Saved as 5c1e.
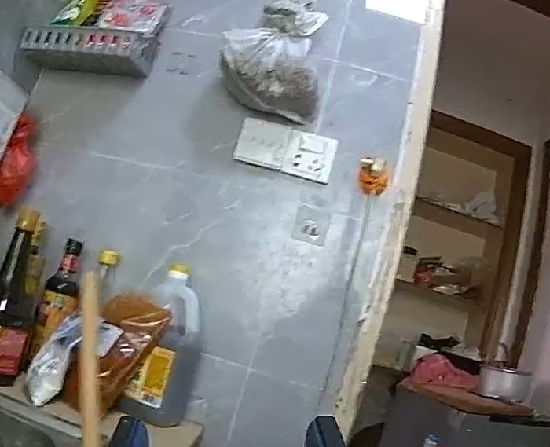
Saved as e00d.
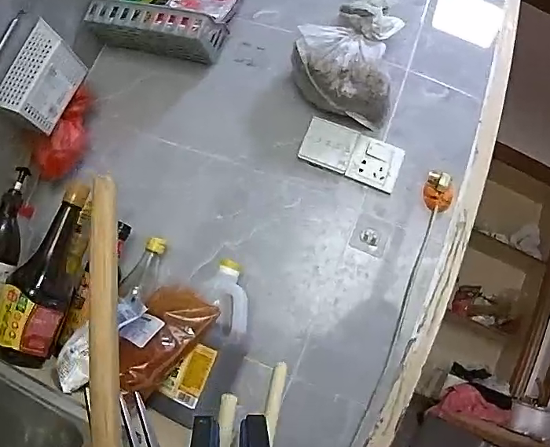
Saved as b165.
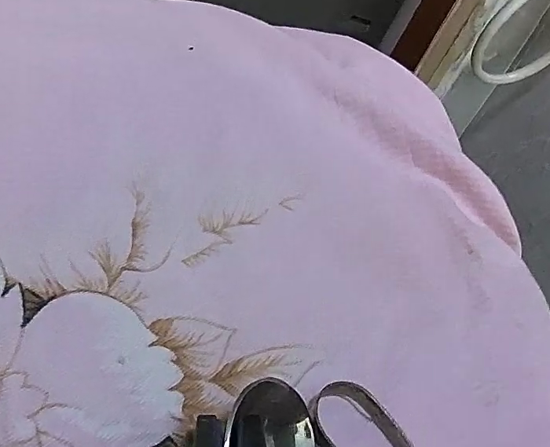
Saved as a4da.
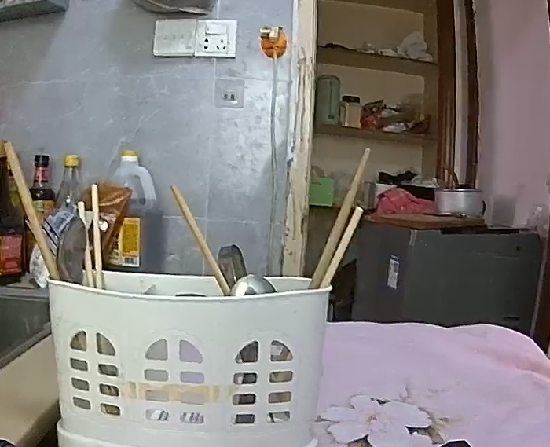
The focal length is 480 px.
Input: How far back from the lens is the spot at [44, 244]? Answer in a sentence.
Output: That's 0.300 m.
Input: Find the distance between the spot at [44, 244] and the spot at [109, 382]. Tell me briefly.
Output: 0.105 m or so.
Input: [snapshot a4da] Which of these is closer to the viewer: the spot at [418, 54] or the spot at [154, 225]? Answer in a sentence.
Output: That's the spot at [154, 225].
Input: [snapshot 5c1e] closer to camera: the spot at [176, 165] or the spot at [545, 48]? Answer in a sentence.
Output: The spot at [176, 165] is nearer.
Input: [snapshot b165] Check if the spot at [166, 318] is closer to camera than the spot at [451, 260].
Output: yep
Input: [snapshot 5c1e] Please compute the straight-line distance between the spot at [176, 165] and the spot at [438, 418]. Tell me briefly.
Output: About 0.958 m, straight-line.
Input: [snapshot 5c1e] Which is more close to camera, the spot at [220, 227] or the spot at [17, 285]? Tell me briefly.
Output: the spot at [17, 285]
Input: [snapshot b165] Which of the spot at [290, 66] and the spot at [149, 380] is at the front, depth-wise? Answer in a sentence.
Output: The spot at [149, 380] is nearer the lens.
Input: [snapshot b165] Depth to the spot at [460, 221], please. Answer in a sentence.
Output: I'd estimate 0.258 m.
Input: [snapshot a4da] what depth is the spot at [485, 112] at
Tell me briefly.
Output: Around 1.961 m.
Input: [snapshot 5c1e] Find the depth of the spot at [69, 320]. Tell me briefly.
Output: 0.679 m.
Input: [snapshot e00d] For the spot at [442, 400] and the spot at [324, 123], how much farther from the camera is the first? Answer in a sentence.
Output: It's 0.935 m deeper.
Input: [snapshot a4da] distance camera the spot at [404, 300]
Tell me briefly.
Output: About 1.379 m from the camera.
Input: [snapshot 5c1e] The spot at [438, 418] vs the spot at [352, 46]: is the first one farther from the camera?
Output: yep
